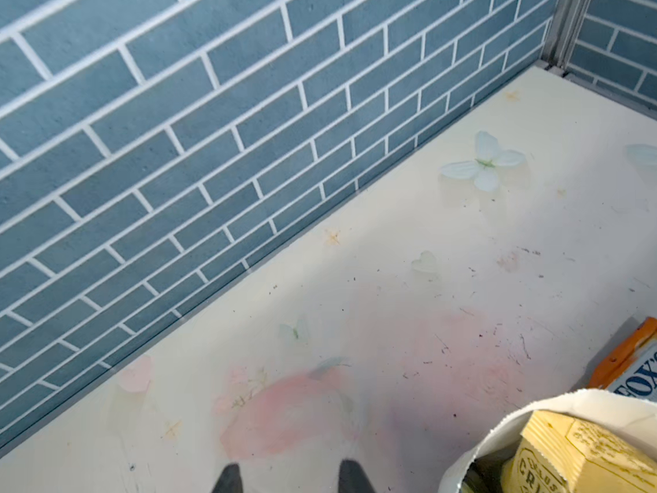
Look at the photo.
Find the left/right offset of the yellow chips bag at (601, 481) relative to the tips of the gripper. I need it in cm. Roughly is fine. Reply in plain English.
The lateral move that lines the hand up with the yellow chips bag at (601, 481) is 15 cm to the right.
What's the approach-axis offset to the yellow chips bag at (601, 481) from the fingertips? I need it in cm. Roughly is fine. Reply in plain English.
Projected onto the approach axis, the distance from the fingertips to the yellow chips bag at (601, 481) comes to 6 cm.
